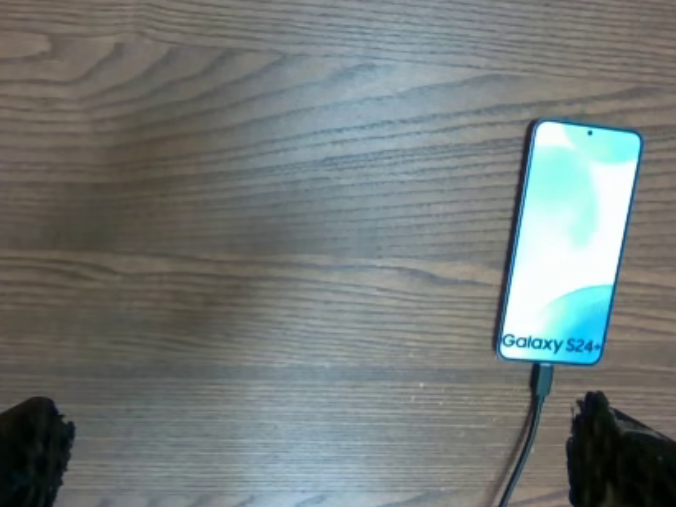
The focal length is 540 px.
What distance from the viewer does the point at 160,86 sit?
1.000 ft

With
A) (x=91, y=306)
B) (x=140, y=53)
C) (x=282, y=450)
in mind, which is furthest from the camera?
(x=282, y=450)

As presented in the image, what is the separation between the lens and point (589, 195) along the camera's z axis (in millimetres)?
344

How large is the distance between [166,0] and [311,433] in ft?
0.922

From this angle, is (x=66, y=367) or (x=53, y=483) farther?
(x=66, y=367)

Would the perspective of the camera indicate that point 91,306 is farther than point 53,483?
Yes

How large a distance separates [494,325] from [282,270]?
146 mm

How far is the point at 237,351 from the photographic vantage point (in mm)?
339

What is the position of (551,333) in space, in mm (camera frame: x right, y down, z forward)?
(141, 52, 357)

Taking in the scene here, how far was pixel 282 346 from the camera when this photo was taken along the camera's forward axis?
1.125ft

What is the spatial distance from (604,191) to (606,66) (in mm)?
80

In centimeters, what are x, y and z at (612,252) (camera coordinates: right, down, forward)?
(17.9, -0.1, 35.3)

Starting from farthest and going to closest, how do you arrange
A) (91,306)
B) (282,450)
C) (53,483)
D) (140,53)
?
(282,450)
(91,306)
(140,53)
(53,483)

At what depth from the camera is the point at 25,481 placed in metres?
0.084

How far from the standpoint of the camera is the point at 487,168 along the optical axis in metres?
0.341

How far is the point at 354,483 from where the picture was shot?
1.204 ft

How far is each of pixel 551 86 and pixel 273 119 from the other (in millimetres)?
177

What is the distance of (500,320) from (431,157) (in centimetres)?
11.9

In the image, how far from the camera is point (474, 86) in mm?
331

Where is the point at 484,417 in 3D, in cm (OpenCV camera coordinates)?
(10.0, 11.2, 37.2)

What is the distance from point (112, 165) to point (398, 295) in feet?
0.632

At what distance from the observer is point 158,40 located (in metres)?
0.300

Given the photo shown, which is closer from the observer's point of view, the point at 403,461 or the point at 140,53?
the point at 140,53
